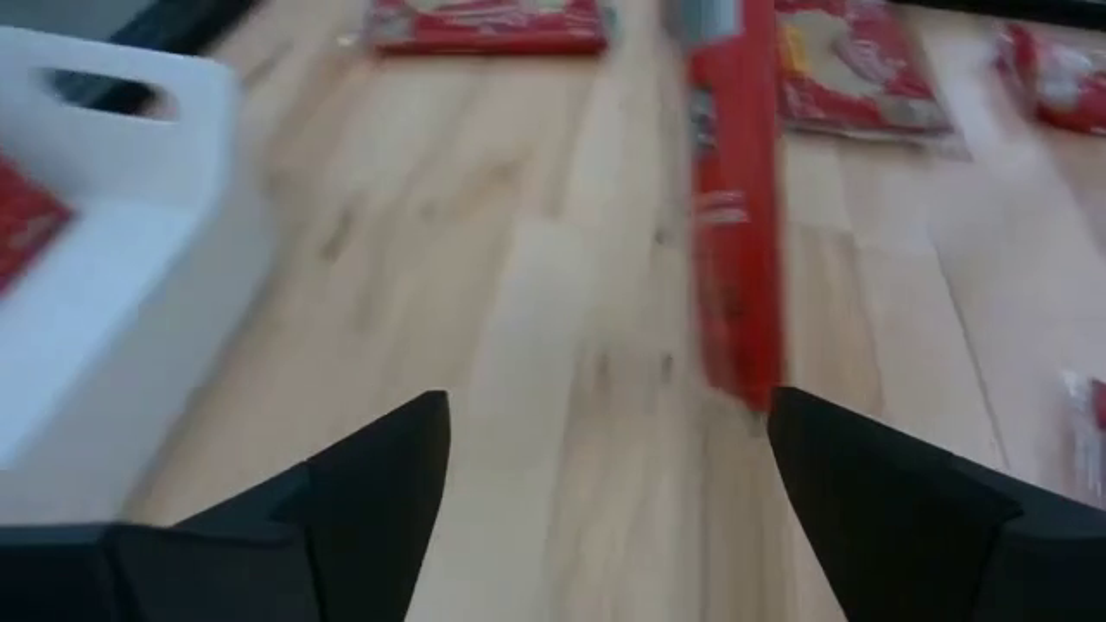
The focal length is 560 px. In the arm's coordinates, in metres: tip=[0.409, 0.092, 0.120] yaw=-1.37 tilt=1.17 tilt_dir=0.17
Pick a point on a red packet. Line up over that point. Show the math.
Red packet: at (427, 37)
Going straight down, the gripper lands at: (573, 612)
Offset right in the picture: about -0.094 m
Offset up in the picture: about 0.334 m
Picture right, in the arm's axes = (cos(yaw), sin(yaw)) = (cos(-1.37), sin(-1.37)) = (0.199, -0.980)
Picture up, in the arm's axes = (-sin(yaw), cos(yaw)) = (0.980, 0.199)
Move = offset right * picture right + offset up * picture up = -0.094 * (0.199, -0.980) + 0.334 * (0.980, 0.199) = (0.309, 0.159) m
Target = tip + move = (0.409, 0.092) + (0.309, 0.159) = (0.718, 0.251) m
Length of the move = sqrt(0.309^2 + 0.159^2) = 0.348 m
Lined up before moving (within 0.02 m)? 0.348 >= 0.02, so no
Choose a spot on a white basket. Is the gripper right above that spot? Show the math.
White basket: at (90, 311)
Going straight down, the gripper lands at: (573, 612)
Offset right in the picture: about -0.207 m
Offset up in the picture: about 0.108 m
Picture right, in the arm's axes = (cos(yaw), sin(yaw)) = (cos(-1.37), sin(-1.37)) = (0.199, -0.980)
Picture up, in the arm's axes = (-sin(yaw), cos(yaw)) = (0.980, 0.199)
Move = offset right * picture right + offset up * picture up = -0.207 * (0.199, -0.980) + 0.108 * (0.980, 0.199) = (0.065, 0.224) m
Target = tip + move = (0.409, 0.092) + (0.065, 0.224) = (0.474, 0.316) m
Length of the move = sqrt(0.065^2 + 0.224^2) = 0.233 m
Lined up (within 0.02 m)? 0.233 >= 0.02, so no
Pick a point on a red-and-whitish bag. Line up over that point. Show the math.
Red-and-whitish bag: at (854, 85)
Going straight down, the gripper lands at: (573, 612)
Offset right in the picture: about 0.188 m
Offset up in the picture: about 0.303 m
Picture right, in the arm's axes = (cos(yaw), sin(yaw)) = (cos(-1.37), sin(-1.37)) = (0.199, -0.980)
Picture up, in the arm's axes = (-sin(yaw), cos(yaw)) = (0.980, 0.199)
Move = offset right * picture right + offset up * picture up = 0.188 * (0.199, -0.980) + 0.303 * (0.980, 0.199) = (0.334, -0.124) m
Target = tip + move = (0.409, 0.092) + (0.334, -0.124) = (0.743, -0.032) m
Length of the move = sqrt(0.334^2 + (-0.124)^2) = 0.356 m
Lined up before moving (within 0.02 m)? 0.356 >= 0.02, so no
